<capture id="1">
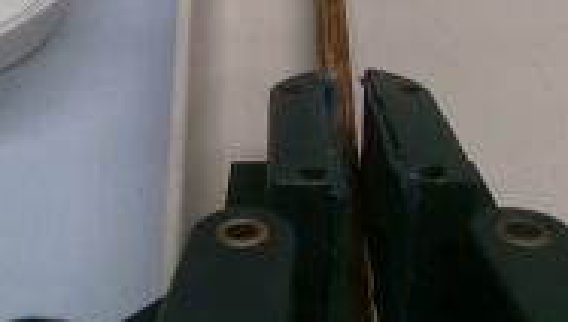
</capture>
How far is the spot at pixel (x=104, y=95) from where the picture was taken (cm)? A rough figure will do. 12cm.
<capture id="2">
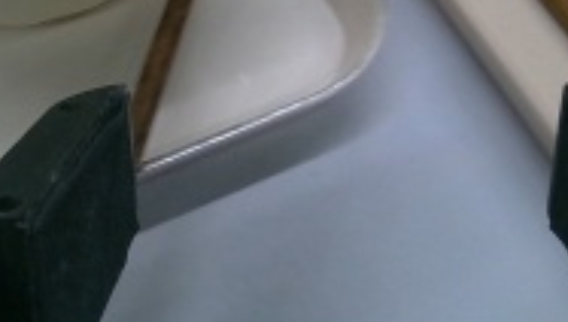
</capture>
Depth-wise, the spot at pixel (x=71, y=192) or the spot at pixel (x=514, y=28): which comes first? The spot at pixel (x=71, y=192) is closest.
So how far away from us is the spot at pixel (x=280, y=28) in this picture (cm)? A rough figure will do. Roughly 17cm from the viewpoint.
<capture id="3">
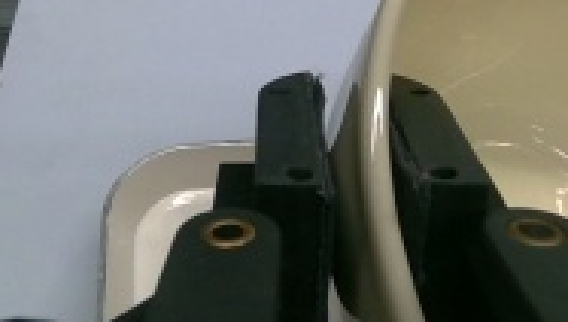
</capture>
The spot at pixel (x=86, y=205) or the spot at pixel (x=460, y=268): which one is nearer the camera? the spot at pixel (x=460, y=268)
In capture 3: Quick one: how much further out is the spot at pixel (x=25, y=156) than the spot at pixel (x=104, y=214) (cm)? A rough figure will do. It's 4cm deeper.
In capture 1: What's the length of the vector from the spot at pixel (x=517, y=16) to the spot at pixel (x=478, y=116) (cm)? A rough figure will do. About 3cm, straight-line.
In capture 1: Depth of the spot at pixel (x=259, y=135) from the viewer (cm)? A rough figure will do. I'd say 11cm.
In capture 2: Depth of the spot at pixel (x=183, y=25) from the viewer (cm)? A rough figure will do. 17cm from the camera.
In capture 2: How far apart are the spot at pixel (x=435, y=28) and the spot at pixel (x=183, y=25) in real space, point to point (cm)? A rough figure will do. 7cm or so.
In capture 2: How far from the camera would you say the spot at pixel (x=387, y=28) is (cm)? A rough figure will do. That's 18cm.
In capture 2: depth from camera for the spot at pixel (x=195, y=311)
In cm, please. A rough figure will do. It's about 14cm away.
